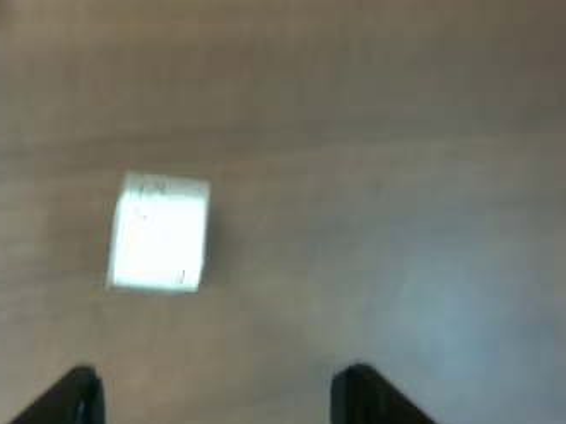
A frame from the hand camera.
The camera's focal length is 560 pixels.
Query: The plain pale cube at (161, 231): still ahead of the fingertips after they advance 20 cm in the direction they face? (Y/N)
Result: N
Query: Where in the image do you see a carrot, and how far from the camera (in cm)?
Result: not in this picture
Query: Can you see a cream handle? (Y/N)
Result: N
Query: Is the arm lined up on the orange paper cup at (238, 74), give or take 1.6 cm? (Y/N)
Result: can't see any orange paper cup
